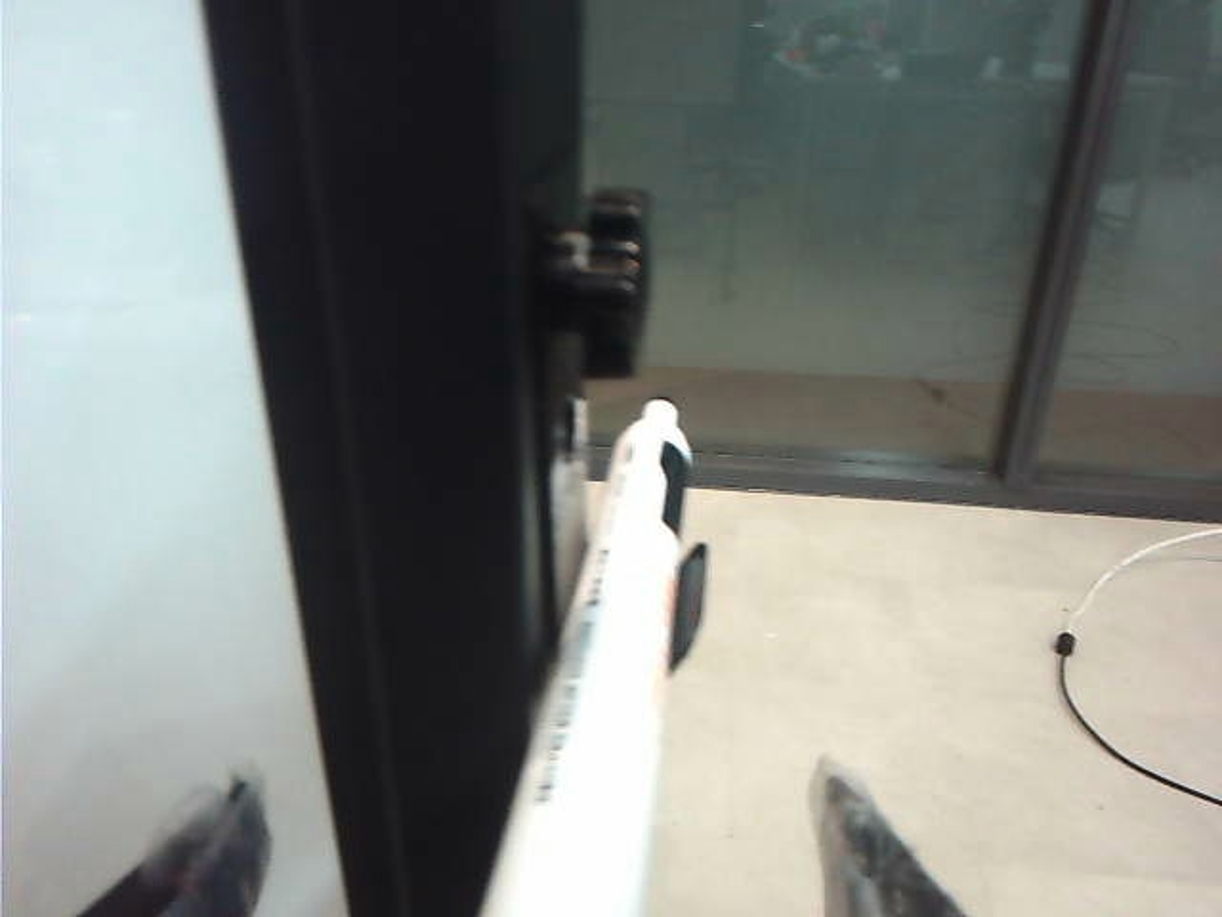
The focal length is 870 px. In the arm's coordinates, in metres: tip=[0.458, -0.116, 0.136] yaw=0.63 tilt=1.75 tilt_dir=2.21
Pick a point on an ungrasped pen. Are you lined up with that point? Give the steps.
Ungrasped pen: at (611, 652)
Spot straight below the gripper: (540, 793)
Gap right in the image ≈ 0.007 m
Gap up in the image ≈ 0.018 m
Image right, in the arm's axes = (cos(yaw), sin(yaw)) = (cos(0.63), sin(0.63)) = (0.808, 0.589)
Image up, in the arm's axes = (-sin(yaw), cos(yaw)) = (-0.589, 0.808)
Move = gap right · image right + gap up · image up = 0.007 · (0.808, 0.589) + 0.018 · (-0.589, 0.808) = (-0.005, 0.019) m
Goal = tip + move = (0.458, -0.116) + (-0.005, 0.019) = (0.453, -0.097) m
Length of the move = √((-0.005)² + 0.019²) = 0.01965 m
Lined up (within 0.02 m)? 0.01965 < 0.02, so yes
